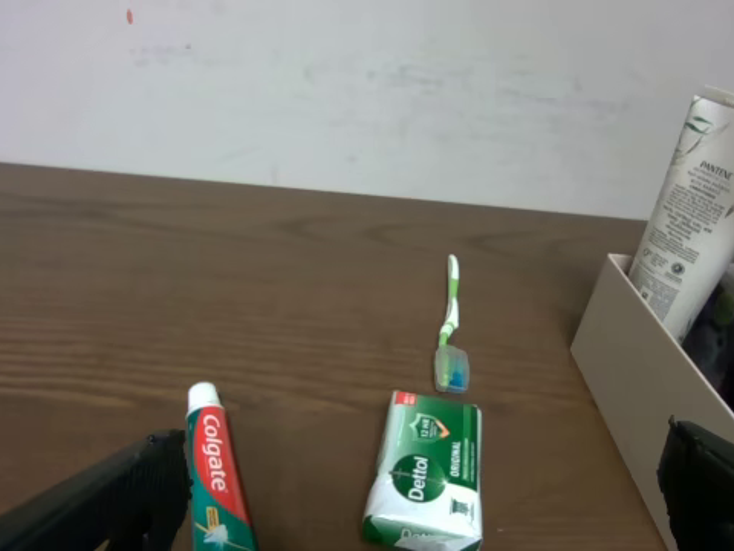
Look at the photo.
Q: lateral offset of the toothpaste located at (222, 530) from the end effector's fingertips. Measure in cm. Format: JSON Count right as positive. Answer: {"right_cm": -8.8}
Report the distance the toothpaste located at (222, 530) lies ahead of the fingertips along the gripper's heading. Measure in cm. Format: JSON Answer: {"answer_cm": 8.0}
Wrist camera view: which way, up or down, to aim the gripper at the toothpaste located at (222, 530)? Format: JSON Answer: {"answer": "down"}
